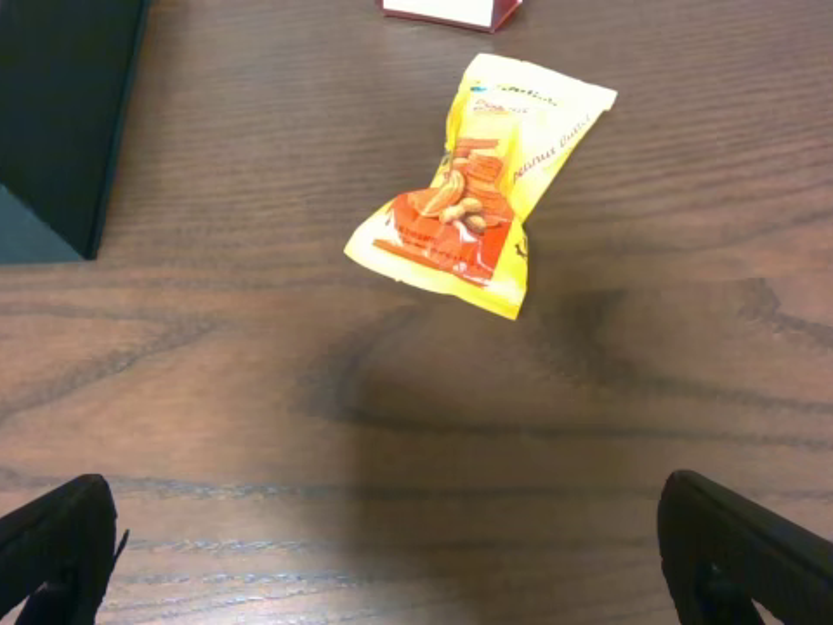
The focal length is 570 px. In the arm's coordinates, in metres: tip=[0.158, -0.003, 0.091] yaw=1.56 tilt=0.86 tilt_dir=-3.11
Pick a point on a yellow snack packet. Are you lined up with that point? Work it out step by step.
Yellow snack packet: at (443, 236)
Going straight down, the gripper lands at: (393, 541)
Error right in the image ≈ 0.018 m
Error up in the image ≈ 0.097 m
Image right, in the arm's axes = (cos(yaw), sin(yaw)) = (cos(1.56), sin(1.56)) = (0.011, 1.000)
Image up, in the arm's axes = (-sin(yaw), cos(yaw)) = (-1.000, 0.011)
Move = error right · image right + error up · image up = 0.018 · (0.011, 1.000) + 0.097 · (-1.000, 0.011) = (-0.097, 0.019) m
Target = tip + move = (0.158, -0.003) + (-0.097, 0.019) = (0.061, 0.016) m
Length of the move = √((-0.097)² + 0.019²) = 0.099 m
Lined up (within 0.02 m)? 0.099 ≥ 0.02, so no
